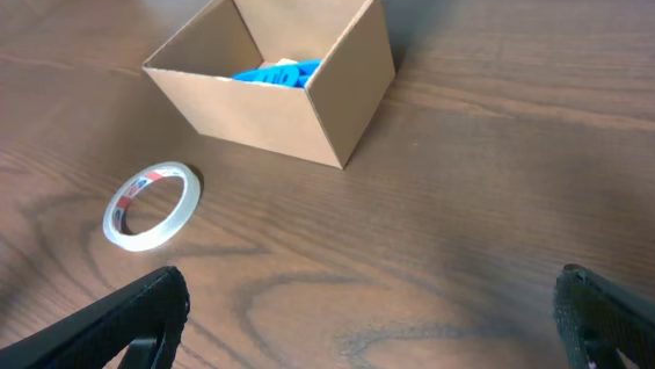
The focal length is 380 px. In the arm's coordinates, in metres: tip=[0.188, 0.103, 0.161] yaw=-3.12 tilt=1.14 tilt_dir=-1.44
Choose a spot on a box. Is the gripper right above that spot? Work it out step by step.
Box: at (297, 9)
Going straight down, the gripper lands: below the picture
Gap right in the picture: about -0.101 m
Gap up in the picture: about 0.342 m
Picture right, in the arm's axes = (cos(yaw), sin(yaw)) = (cos(-3.12), sin(-3.12)) = (-1.000, -0.022)
Picture up, in the arm's axes = (-sin(yaw), cos(yaw)) = (0.022, -1.000)
Move = gap right * picture right + gap up * picture up = -0.101 * (-1.000, -0.022) + 0.342 * (0.022, -1.000) = (0.109, -0.340) m
Target = tip + move = (0.188, 0.103) + (0.109, -0.340) = (0.297, -0.237) m
Length of the move = sqrt(0.109^2 + (-0.340)^2) = 0.357 m
Lined up (within 0.02 m)? 0.357 >= 0.02, so no
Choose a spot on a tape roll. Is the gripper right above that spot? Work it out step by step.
Tape roll: at (143, 241)
Going straight down, the gripper lands: below the picture
Gap right in the picture: about -0.252 m
Gap up in the picture: about 0.126 m
Picture right, in the arm's axes = (cos(yaw), sin(yaw)) = (cos(-3.12), sin(-3.12)) = (-1.000, -0.022)
Picture up, in the arm's axes = (-sin(yaw), cos(yaw)) = (0.022, -1.000)
Move = gap right * picture right + gap up * picture up = -0.252 * (-1.000, -0.022) + 0.126 * (0.022, -1.000) = (0.255, -0.120) m
Target = tip + move = (0.188, 0.103) + (0.255, -0.120) = (0.443, -0.017) m
Length of the move = sqrt(0.255^2 + (-0.120)^2) = 0.282 m
Lined up (within 0.02 m)? 0.282 >= 0.02, so no
